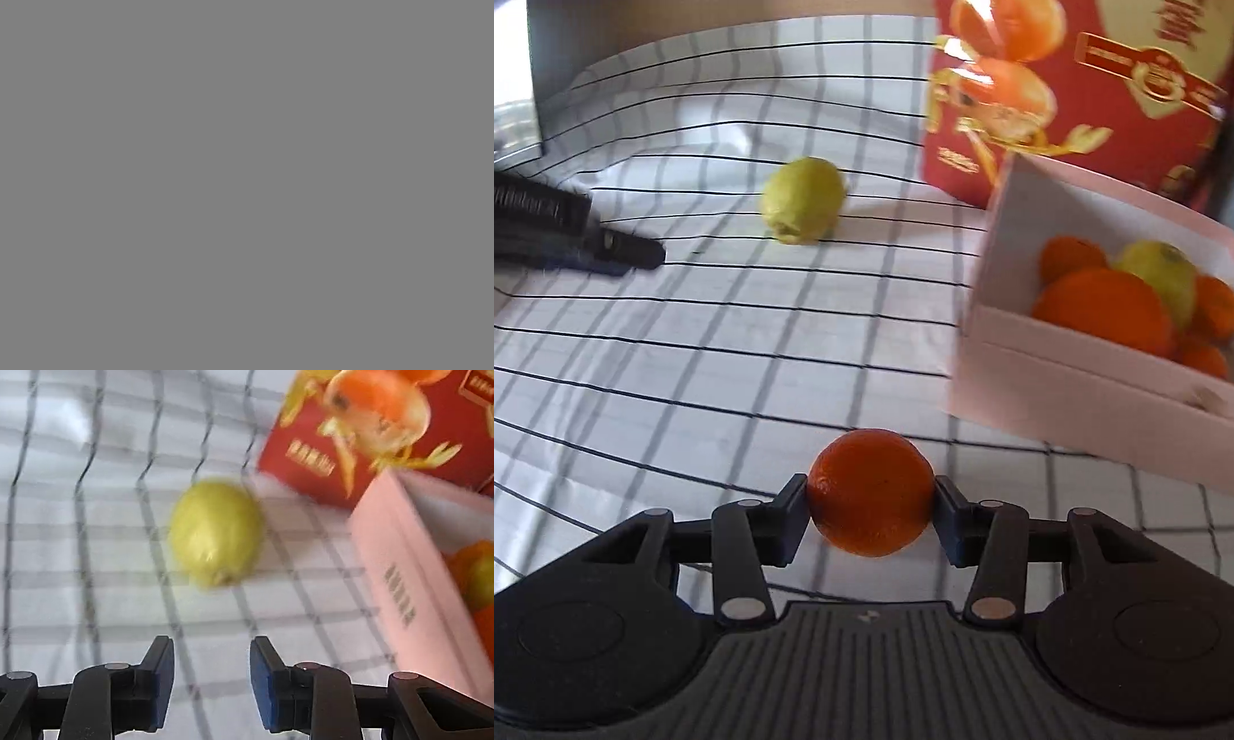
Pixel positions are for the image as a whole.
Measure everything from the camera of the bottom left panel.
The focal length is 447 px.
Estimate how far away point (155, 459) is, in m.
0.33
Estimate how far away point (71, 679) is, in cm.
21.0
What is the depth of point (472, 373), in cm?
29.2
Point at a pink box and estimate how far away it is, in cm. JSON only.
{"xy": [405, 581], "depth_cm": 28.8}
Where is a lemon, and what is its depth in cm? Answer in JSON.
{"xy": [217, 541], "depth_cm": 25.3}
